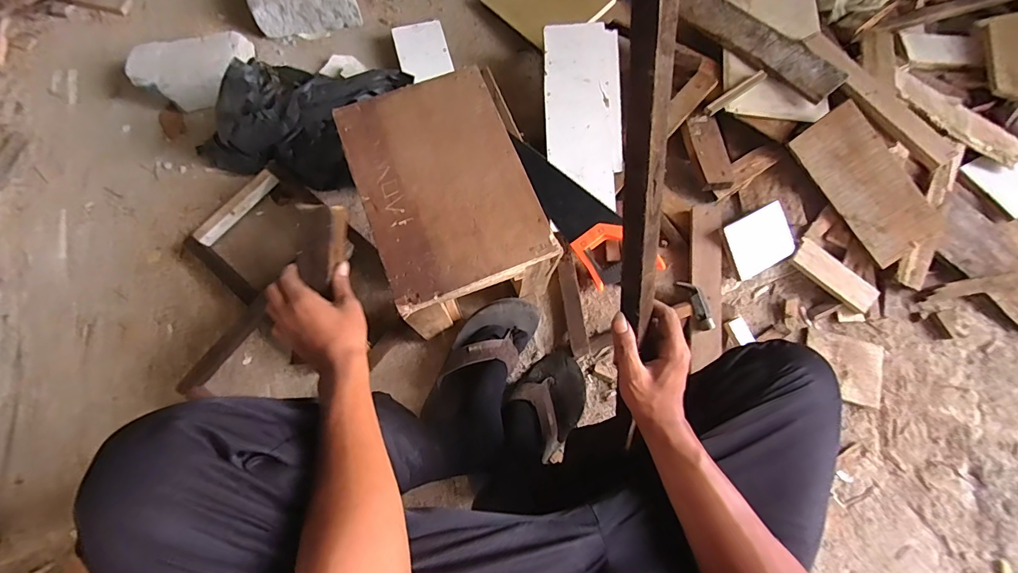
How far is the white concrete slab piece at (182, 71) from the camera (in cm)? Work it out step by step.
Opposite edges: (124, 72), (255, 53)
True span ≈ 25.9 cm
Span in pixels = √((255 − 124)² + (72 − 53)²) = 132 px
Focal length ≈ 440 px
Distance = focal length × true span / span in pixels = 440 × 25.9 / 132 = 86.3 cm
